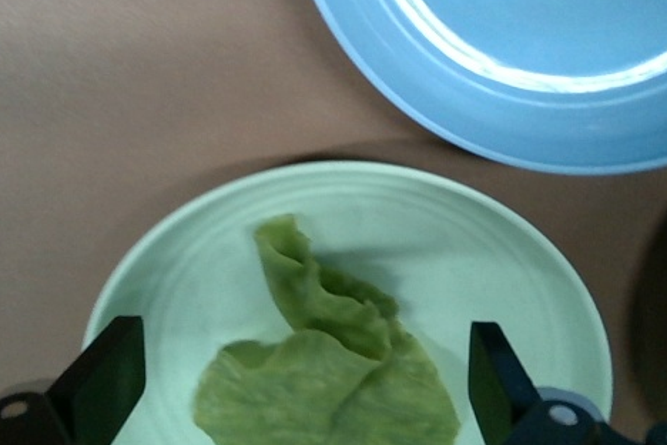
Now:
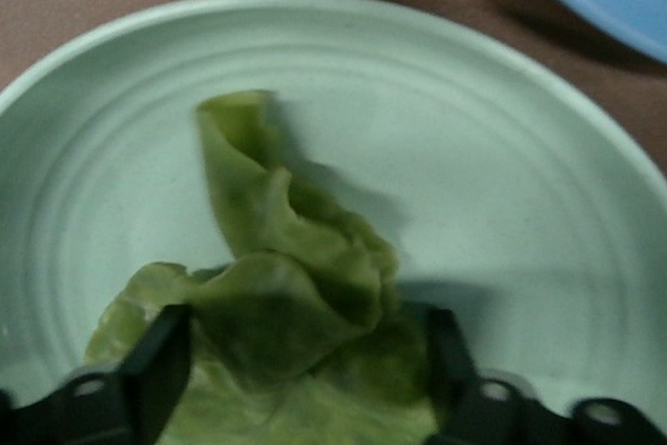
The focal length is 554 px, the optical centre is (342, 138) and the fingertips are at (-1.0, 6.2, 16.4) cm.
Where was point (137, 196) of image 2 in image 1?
[213, 295]
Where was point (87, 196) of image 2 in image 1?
[178, 304]
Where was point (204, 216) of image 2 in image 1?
[262, 300]
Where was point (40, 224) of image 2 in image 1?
[147, 330]
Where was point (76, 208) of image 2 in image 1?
[170, 314]
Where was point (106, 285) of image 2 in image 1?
[194, 364]
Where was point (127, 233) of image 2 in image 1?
[207, 323]
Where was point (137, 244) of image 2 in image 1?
[215, 330]
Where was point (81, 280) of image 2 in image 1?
[177, 363]
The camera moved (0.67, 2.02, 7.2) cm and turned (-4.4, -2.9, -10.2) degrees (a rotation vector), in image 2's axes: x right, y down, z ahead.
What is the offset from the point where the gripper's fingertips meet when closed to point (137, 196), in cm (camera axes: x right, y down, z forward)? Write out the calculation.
In image 1: (213, 295)
Lens distortion: small
Without the rotation = (213, 295) rotated by (4.4, 2.9, 10.2) degrees = (223, 227)
Disparity in x = 223 - 137 = 86 px
Pixels from centre = 223 - 342 = -119 px
Depth = (focal length · move right - pixels from centre · move ahead) / disparity = (554 · 0.67 - (-119) · 7.2) / 86 = (371.18 - (-856.8)) / 86 = 1227.98 / 86 = 14.3 cm
Right of the camera = (x - centre x) · depth / focal length = (137 - 342) · 14.3 / 554 = -5.3 cm
Down from the camera = (y - centre y) · depth / focal length = (196 - 138) · 14.3 / 554 = 1.5 cm
From the fingertips = (right, down, depth) - fingertips = (-5.3, 1.5, 14.3) - (-1.0, 6.2, 16.4) = (-4.3, -4.7, -2.1) cm
Between the fingers? no
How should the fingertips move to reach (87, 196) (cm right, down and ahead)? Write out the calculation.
In image 1: (178, 304)
Lens distortion: small
Without the rotation = (178, 304) rotated by (4.4, 2.9, 10.2) degrees = (188, 229)
Disparity in x = 188 - 87 = 101 px
Pixels from centre = 188 - 342 = -154 px
Depth = (focal length · move right - pixels from centre · move ahead) / disparity = (554 · 0.67 - (-154) · 7.2) / 101 = (371.18 - (-1108.8)) / 101 = 1479.98 / 101 = 14.7 cm
Right of the camera = (x - centre x) · depth / focal length = (87 - 342) · 14.7 / 554 = -6.8 cm
Down from the camera = (y - centre y) · depth / focal length = (196 - 138) · 14.7 / 554 = 1.5 cm
From the fingertips = (right, down, depth) - fingertips = (-6.8, 1.5, 14.7) - (-1.0, 6.2, 16.4) = (-5.8, -4.7, -1.7) cm
Between the fingers? no
